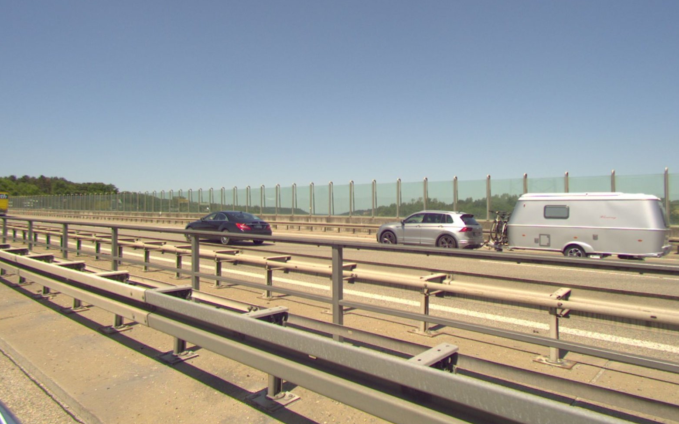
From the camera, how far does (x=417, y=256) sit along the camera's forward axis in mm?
15642

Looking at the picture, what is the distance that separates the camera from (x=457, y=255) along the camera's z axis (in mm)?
16292

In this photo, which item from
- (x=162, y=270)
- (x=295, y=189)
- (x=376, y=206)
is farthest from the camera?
(x=295, y=189)

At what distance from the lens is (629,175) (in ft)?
64.6

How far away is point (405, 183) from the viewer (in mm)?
27931

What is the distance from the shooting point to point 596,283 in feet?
31.6

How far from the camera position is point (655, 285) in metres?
9.54

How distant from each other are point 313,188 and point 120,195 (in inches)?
1413

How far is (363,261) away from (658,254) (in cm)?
821

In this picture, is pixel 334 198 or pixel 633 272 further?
pixel 334 198

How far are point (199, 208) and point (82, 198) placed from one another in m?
34.0

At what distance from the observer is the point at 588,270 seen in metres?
12.4

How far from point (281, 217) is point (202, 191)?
1249cm

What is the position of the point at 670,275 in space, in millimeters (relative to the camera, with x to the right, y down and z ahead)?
(8741, 1629, 11526)

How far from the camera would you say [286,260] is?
6.53 m

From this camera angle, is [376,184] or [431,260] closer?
[431,260]

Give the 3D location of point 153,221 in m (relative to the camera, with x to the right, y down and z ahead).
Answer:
(-20.18, 0.96, 47.43)

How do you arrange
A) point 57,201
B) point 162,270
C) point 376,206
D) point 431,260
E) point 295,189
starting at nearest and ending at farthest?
point 162,270
point 431,260
point 376,206
point 295,189
point 57,201

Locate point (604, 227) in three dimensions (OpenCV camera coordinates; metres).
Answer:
(7.87, 0.43, 12.91)

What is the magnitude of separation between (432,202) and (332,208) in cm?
806

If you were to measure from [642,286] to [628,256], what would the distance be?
4.75m

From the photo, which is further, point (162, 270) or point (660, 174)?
point (660, 174)

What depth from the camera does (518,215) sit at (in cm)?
1502
